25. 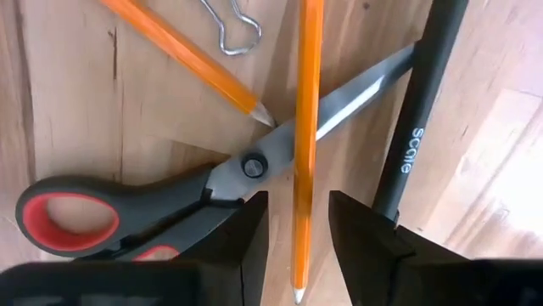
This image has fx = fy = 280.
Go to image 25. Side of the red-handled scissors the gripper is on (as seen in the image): right
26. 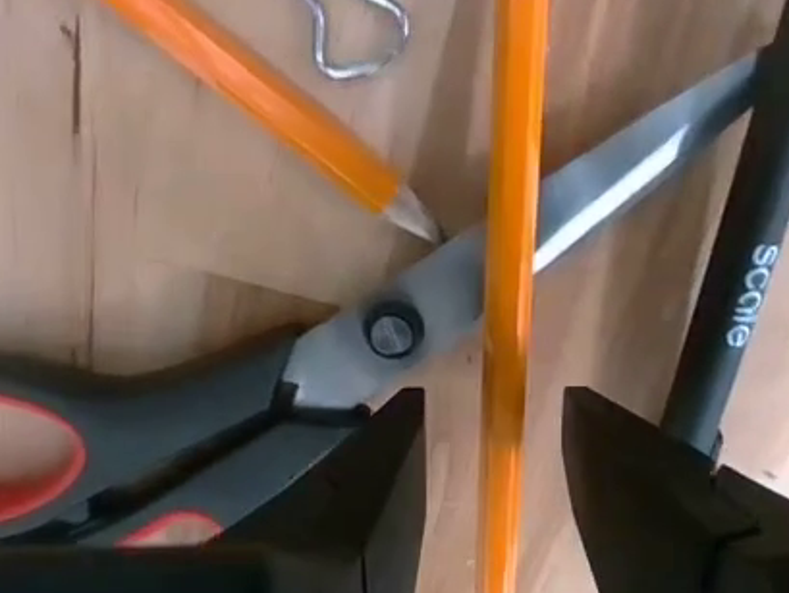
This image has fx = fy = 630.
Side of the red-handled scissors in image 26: left.
